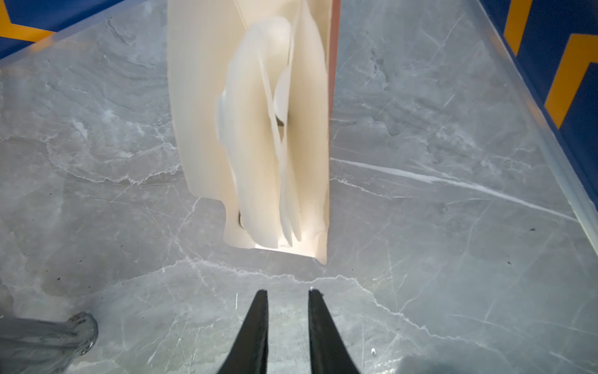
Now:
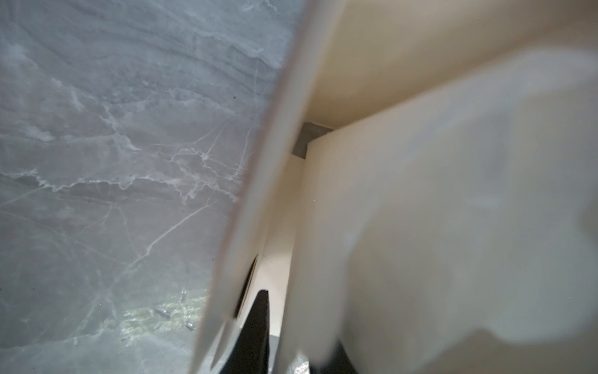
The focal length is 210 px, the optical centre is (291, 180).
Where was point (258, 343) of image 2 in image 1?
on the gripper
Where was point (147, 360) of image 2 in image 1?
[205, 277]
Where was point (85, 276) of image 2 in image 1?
[162, 230]
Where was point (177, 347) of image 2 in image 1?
[221, 267]
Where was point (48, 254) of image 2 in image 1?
[141, 221]
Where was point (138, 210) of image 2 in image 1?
[183, 185]
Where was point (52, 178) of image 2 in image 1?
[136, 177]
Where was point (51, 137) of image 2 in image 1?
[132, 154]
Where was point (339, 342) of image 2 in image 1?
on the gripper
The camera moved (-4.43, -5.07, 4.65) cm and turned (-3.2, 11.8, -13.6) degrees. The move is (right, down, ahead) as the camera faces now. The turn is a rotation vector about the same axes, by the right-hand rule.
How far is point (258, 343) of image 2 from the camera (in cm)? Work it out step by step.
Match in image 1: it moves with the camera, so can't triangulate
Estimated depth ≈ 6.5 cm
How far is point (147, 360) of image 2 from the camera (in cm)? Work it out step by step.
Match in image 1: (205, 277)
Lens distortion: small, but non-square pixels can throw off triangulation
Estimated depth ≈ 11.9 cm
